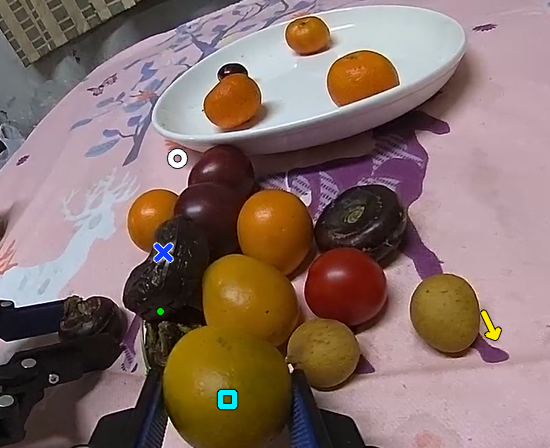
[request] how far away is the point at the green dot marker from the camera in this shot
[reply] 0.153 meters
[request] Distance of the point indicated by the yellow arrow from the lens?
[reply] 0.128 meters
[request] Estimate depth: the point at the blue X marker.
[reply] 0.154 meters
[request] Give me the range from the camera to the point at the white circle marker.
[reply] 0.307 meters
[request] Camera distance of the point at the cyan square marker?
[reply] 0.094 meters
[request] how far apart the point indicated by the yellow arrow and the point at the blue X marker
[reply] 0.130 meters
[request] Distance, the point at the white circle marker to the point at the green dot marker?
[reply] 0.179 meters
